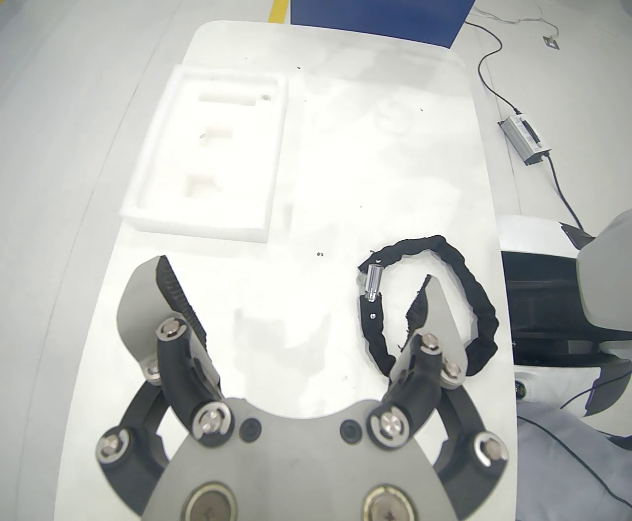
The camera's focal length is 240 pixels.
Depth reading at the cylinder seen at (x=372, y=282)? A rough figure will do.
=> 308 mm
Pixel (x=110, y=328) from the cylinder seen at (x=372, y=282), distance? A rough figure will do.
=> 356 mm
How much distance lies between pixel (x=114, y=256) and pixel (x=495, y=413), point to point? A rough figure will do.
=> 579 mm
